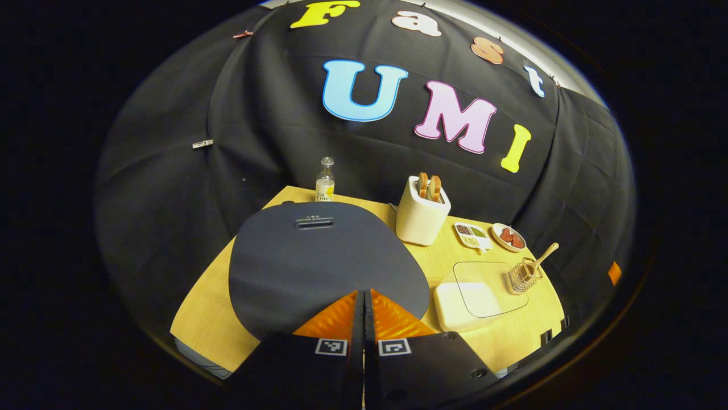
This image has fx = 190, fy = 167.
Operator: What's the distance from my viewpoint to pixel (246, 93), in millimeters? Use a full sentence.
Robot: The photo places pixel (246, 93) at a depth of 485 mm.
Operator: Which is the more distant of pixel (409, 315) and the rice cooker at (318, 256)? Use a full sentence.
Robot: Of pixel (409, 315) and the rice cooker at (318, 256), the camera is farther from the rice cooker at (318, 256).
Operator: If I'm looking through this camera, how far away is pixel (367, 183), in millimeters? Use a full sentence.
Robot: Pixel (367, 183) lies at roughly 713 mm from the camera.
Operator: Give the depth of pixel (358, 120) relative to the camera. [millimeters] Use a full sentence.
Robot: Looking through the camera, pixel (358, 120) is about 590 mm away.
